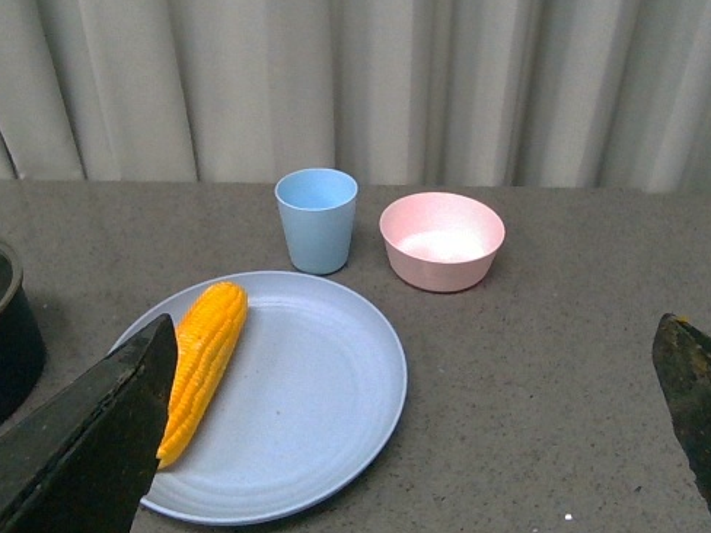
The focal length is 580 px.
Robot, how far forward along the gripper's axis is the plate at <311, 405> from your fingertips?
(A) 12.2 centimetres
(B) 37.8 centimetres
(C) 6.9 centimetres
(D) 21.5 centimetres
D
In gripper-forward terms, how far away is the corn at <203, 367> from the tips?
(A) 12.3 centimetres
(B) 21.5 centimetres
B
Vertically, in the gripper's view, how far is the plate at <311, 405> from the jaws' center line?
(A) up 27.3 centimetres
(B) down 27.3 centimetres
B
If I wanted my jaws lined up with the plate at <311, 405>, how far would I slide sideways?
(A) left 4.2 centimetres
(B) right 4.2 centimetres
A
need to line up on the corn at <203, 367>, how much each way
(A) right 11.6 centimetres and down 23.5 centimetres
(B) right 11.6 centimetres and up 23.5 centimetres
(C) left 11.6 centimetres and up 23.5 centimetres
(D) left 11.6 centimetres and down 23.5 centimetres
D
